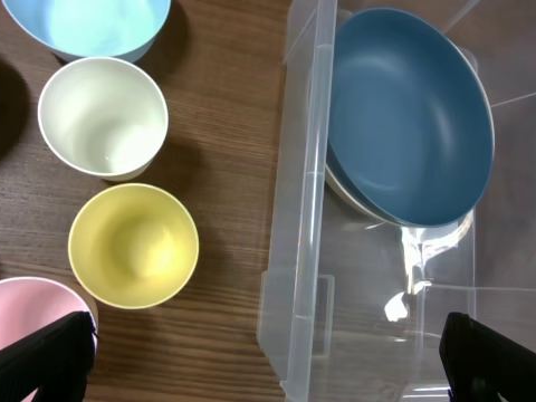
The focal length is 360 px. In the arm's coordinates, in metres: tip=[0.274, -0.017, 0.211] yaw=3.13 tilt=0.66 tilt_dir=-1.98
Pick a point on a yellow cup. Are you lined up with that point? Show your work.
Yellow cup: pixel (133, 243)
Going straight down, the gripper lands at: (192, 277)
Error right in the image ≈ -0.049 m
Error up in the image ≈ 0.027 m
Image right, in the arm's axes = (cos(yaw), sin(yaw)) = (cos(3.13), sin(3.13)) = (-1.000, 0.012)
Image up, in the arm's axes = (-sin(yaw), cos(yaw)) = (-0.012, -1.000)
Move = error right × image right + error up × image up = -0.049 × (-1.000, 0.012) + 0.027 × (-0.012, -1.000) = (0.049, -0.028) m
New position = tip + move = (0.274, -0.017) + (0.049, -0.028) = (0.323, -0.045) m
Length of the move = √(0.049² + (-0.028)²) = 0.056 m
Lined up (within 0.02 m)? 0.056 ≥ 0.02, so no
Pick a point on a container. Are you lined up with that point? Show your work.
Container: pixel (366, 283)
Going straight down, the gripper lands at: (192, 277)
Error right in the image ≈ 0.168 m
Error up in the image ≈ -0.006 m
Image right, in the arm's axes = (cos(yaw), sin(yaw)) = (cos(3.13), sin(3.13)) = (-1.000, 0.012)
Image up, in the arm's axes = (-sin(yaw), cos(yaw)) = (-0.012, -1.000)
Move = error right × image right + error up × image up = 0.168 × (-1.000, 0.012) + (-0.006) × (-0.012, -1.000) = (-0.168, 0.008) m
New position = tip + move = (0.274, -0.017) + (-0.168, 0.008) = (0.106, -0.009) m
Length of the move = √((-0.168)² + 0.008²) = 0.168 m
Lined up (within 0.02 m)? 0.168 ≥ 0.02, so no
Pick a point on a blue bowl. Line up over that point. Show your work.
Blue bowl: pixel (411, 140)
Going straight down, the gripper lands at: (192, 277)
Error right in the image ≈ 0.212 m
Error up in the image ≈ 0.138 m
Image right, in the arm's axes = (cos(yaw), sin(yaw)) = (cos(3.13), sin(3.13)) = (-1.000, 0.012)
Image up, in the arm's axes = (-sin(yaw), cos(yaw)) = (-0.012, -1.000)
Move = error right × image right + error up × image up = 0.212 × (-1.000, 0.012) + 0.138 × (-0.012, -1.000) = (-0.214, -0.135) m
New position = tip + move = (0.274, -0.017) + (-0.214, -0.135) = (0.060, -0.152) m
Length of the move = √((-0.214)² + (-0.135)²) = 0.253 m
Lined up to begin with (within 0.02 m)? 0.253 ≥ 0.02, so no
